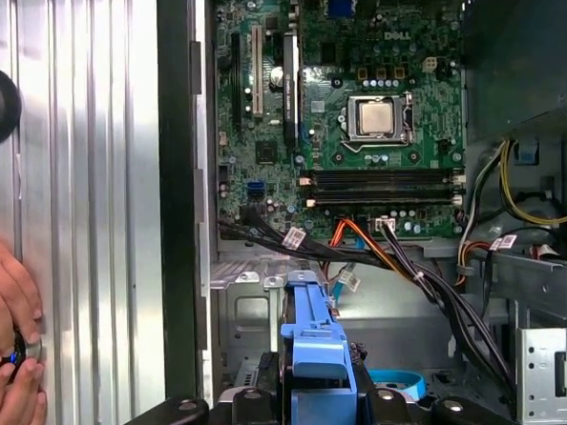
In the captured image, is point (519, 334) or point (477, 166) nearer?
point (519, 334)

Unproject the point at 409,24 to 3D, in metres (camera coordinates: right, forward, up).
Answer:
(0.125, 0.374, 0.187)

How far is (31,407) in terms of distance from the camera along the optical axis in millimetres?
377

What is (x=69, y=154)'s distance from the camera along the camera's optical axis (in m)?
0.397

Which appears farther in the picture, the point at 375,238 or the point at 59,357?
the point at 59,357

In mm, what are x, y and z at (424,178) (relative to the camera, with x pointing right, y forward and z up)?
(138, 367, 33)

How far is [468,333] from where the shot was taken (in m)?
0.274

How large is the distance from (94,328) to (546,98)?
0.454 metres

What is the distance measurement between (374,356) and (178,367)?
24.0cm

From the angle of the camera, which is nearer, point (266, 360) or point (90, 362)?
point (266, 360)

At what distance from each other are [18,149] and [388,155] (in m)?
0.384

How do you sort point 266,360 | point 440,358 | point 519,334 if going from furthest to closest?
point 440,358 > point 519,334 > point 266,360

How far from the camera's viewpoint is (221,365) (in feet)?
1.225

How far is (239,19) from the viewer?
0.377 m

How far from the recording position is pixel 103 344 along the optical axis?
1.294ft

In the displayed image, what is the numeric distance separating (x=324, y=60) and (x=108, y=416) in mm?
433

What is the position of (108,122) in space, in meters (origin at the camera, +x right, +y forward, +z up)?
(-0.183, 0.397, 0.094)

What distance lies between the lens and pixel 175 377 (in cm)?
21.8

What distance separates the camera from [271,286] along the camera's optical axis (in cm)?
23.3

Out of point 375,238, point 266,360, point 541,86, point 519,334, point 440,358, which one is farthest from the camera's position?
point 440,358

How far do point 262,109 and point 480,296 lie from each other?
0.263 meters

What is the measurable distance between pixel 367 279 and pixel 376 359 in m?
0.085

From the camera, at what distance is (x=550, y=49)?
257 mm
